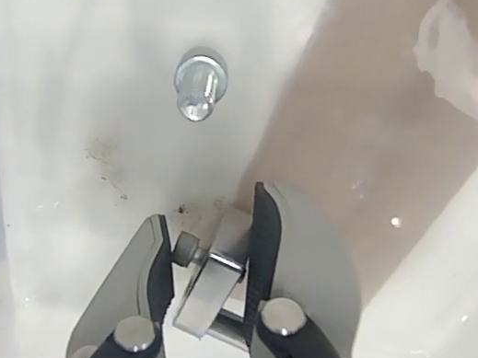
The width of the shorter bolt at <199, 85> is 0.013 m.
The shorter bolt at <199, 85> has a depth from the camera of 0.110 m.
